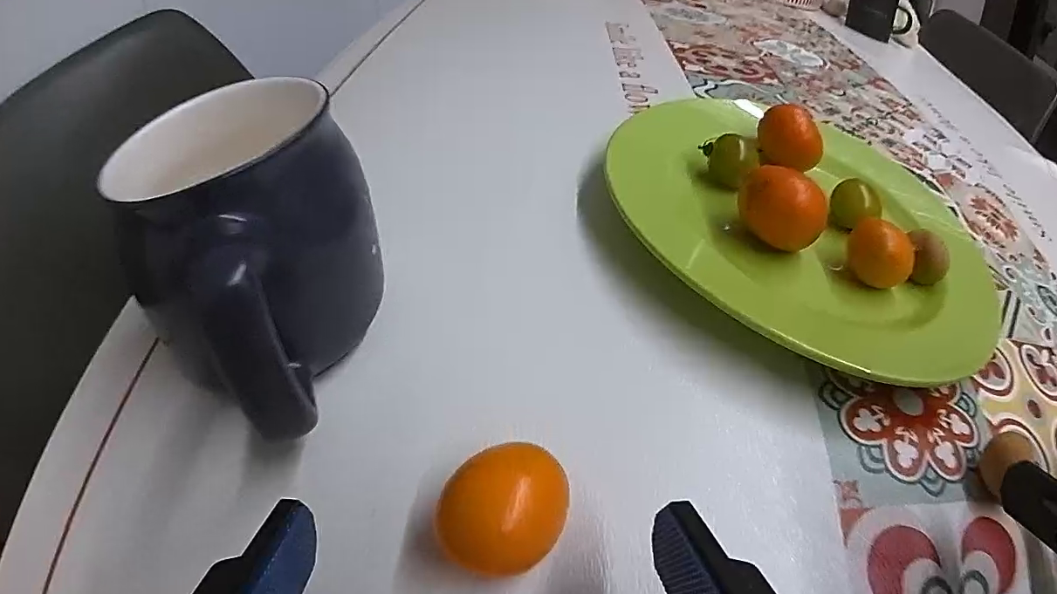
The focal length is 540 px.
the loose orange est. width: 3.2 centimetres
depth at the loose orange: 12.2 centimetres
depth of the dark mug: 12.5 centimetres
